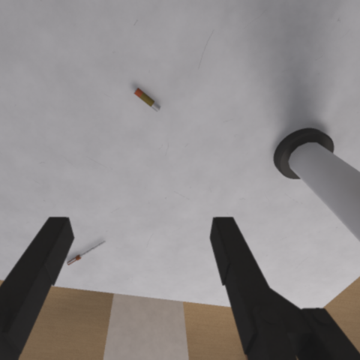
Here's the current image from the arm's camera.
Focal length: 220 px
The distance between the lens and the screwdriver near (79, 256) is 508 millimetres.
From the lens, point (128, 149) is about 381 millimetres away.
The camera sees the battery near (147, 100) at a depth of 330 millimetres.
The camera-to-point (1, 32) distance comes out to 272 millimetres.
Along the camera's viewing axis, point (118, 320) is 1603 millimetres out.
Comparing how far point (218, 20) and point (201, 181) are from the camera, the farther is point (201, 181).
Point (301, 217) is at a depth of 507 millimetres.
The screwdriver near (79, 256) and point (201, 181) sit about 339 millimetres from each other.
